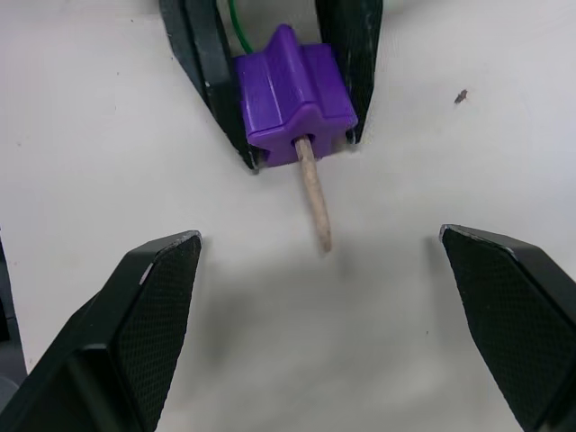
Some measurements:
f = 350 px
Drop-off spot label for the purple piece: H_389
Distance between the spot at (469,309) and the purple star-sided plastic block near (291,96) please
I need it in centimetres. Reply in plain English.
The straight-line distance between the spot at (469,309) and the purple star-sided plastic block near (291,96) is 7 centimeters.
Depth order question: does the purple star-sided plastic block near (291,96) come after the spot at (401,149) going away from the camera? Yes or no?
no
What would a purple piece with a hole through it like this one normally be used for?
Threading onto a string
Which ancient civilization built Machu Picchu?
Machu Picchu was built by the Inca.
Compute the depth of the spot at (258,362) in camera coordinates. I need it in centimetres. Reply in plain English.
Along the camera's viewing axis, the spot at (258,362) is 10 centimeters out.
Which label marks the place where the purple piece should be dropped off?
The purple piece should go to the spot labelled H_389.
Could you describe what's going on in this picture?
A purple star-sided block is held between dark gripper fingers over a pale surface. A thin wooden stick pokes out of the hole in the block, and a green cord is visible behind it. Two more dark gripper fingers reach in from the lower corners.
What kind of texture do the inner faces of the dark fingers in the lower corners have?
A fine grid-like texture
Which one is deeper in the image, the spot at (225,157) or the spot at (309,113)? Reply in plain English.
Of the spot at (309,113) and the spot at (225,157), the more distant from the viewpoint is the spot at (225,157).
